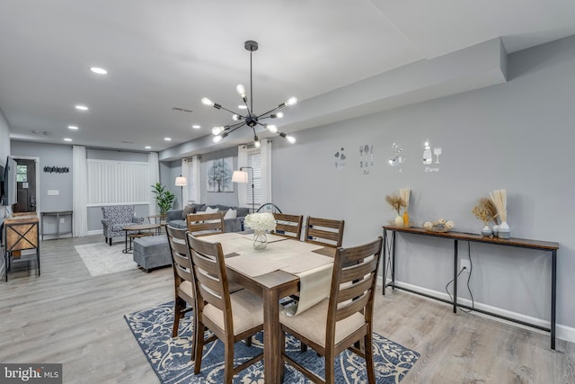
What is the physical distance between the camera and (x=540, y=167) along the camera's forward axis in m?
2.45

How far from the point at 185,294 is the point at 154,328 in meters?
0.73

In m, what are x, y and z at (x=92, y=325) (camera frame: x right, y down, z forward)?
(-1.92, 1.32, 2.58)

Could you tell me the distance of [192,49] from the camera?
8.16 feet

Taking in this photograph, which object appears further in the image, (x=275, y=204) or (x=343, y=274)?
(x=275, y=204)

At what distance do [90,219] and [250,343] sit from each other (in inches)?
312

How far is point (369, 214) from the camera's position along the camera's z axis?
12.2ft

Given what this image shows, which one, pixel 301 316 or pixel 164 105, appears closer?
pixel 301 316

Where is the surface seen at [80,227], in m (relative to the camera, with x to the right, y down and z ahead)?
(-5.94, 1.03, 7.52)

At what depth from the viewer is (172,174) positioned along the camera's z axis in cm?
942

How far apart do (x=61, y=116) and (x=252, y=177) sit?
11.7 ft

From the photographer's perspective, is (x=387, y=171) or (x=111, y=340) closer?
(x=111, y=340)

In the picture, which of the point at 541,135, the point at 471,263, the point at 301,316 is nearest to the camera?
the point at 301,316

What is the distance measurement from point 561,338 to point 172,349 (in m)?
3.41

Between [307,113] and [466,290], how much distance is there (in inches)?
118

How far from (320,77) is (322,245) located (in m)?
2.03

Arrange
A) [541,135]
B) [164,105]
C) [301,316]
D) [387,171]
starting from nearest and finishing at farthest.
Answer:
[301,316] < [541,135] < [387,171] < [164,105]

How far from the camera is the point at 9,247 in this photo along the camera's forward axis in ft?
12.8

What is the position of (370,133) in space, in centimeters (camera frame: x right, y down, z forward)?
(116, -82, 367)

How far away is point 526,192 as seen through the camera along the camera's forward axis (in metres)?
2.52

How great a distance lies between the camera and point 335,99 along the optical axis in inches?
140

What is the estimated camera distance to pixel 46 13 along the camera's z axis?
1965mm

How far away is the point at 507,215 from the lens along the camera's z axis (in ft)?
8.61
